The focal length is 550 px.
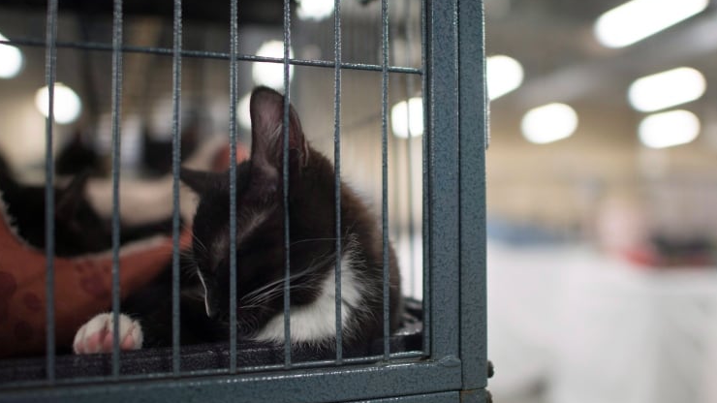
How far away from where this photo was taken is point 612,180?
29.9 feet

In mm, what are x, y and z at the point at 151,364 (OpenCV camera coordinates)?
(-203, 161, 541)

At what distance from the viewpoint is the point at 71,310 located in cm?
69

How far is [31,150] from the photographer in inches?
129

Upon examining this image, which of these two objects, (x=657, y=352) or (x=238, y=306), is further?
(x=657, y=352)

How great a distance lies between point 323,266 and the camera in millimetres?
669

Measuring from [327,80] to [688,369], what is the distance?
6.17 ft

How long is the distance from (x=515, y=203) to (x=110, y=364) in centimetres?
783

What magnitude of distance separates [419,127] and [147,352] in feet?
1.37

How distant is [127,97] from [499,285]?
2.30 m

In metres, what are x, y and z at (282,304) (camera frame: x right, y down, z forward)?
(-0.09, 0.12, 0.66)

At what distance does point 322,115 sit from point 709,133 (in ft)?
30.8

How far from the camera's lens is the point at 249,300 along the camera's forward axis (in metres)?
0.64

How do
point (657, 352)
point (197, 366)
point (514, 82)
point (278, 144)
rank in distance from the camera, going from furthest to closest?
point (514, 82) → point (657, 352) → point (278, 144) → point (197, 366)

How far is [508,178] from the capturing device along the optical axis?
8175mm

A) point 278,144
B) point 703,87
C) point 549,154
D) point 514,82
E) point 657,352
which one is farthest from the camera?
point 549,154

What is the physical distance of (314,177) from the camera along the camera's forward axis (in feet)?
2.31

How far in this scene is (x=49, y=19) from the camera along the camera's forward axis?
1.57 ft

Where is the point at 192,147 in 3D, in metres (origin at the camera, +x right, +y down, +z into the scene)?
(-0.68, -0.22, 2.23)

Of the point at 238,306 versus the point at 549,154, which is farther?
the point at 549,154

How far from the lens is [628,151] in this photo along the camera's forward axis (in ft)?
30.3

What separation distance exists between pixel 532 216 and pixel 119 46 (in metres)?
7.68

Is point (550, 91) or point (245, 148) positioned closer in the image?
point (245, 148)
